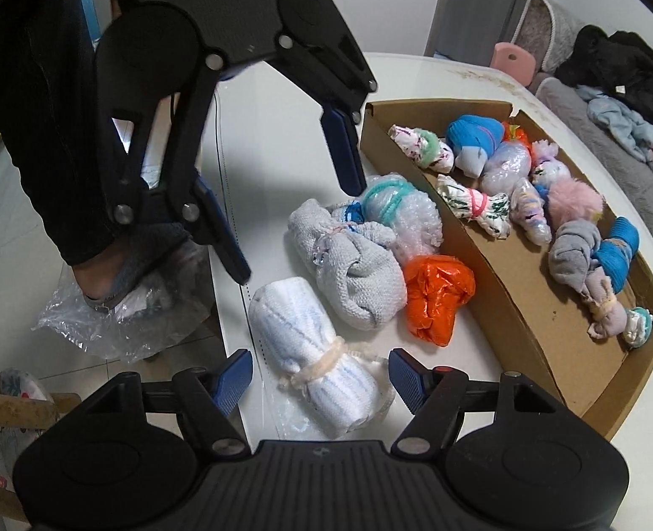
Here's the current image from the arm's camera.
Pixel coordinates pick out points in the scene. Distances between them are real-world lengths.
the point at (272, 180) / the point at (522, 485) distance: 24 cm
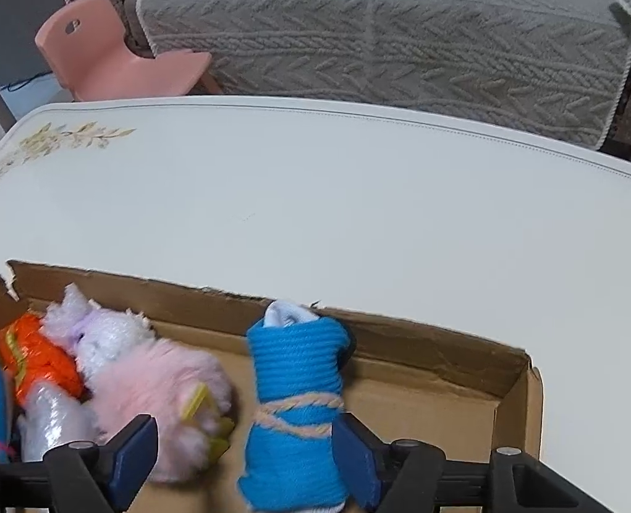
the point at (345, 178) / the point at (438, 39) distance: 65 cm
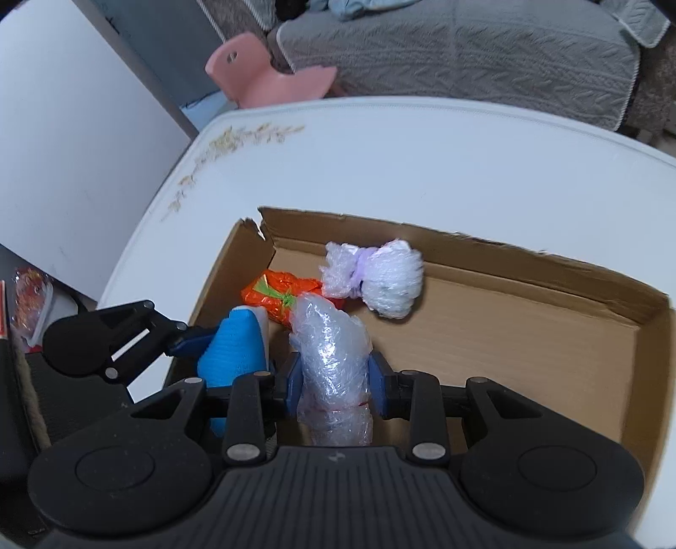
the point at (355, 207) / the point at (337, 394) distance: 16 cm
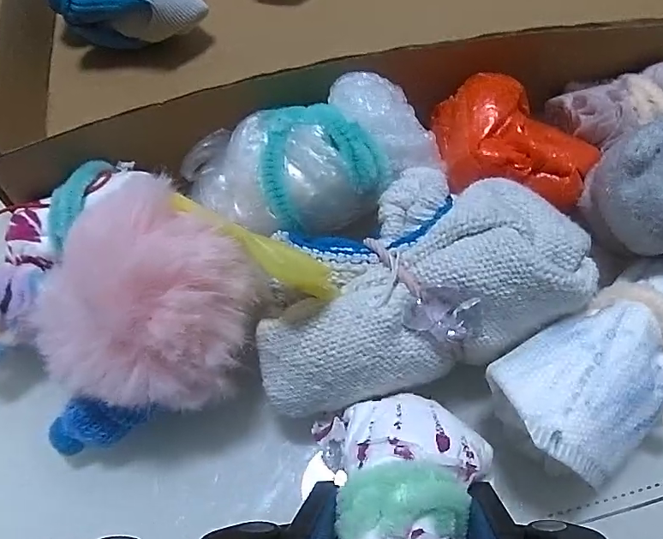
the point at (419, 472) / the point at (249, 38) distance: 20 cm
